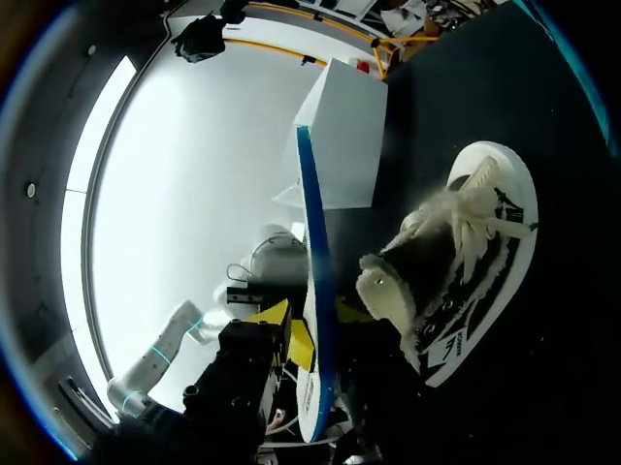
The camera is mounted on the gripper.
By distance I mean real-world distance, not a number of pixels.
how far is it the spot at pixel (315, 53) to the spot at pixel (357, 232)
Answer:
Close to 2.04 metres.
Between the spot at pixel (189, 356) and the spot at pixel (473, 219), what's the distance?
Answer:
Best guess: 2.06 metres.
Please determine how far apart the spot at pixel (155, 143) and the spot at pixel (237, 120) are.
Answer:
They're about 0.72 metres apart.
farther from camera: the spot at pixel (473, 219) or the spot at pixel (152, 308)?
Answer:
The spot at pixel (152, 308) lies farther out.
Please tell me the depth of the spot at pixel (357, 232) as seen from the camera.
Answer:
Maybe 0.39 metres.
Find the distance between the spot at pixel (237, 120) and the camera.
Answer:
Somewhere near 1.36 metres.
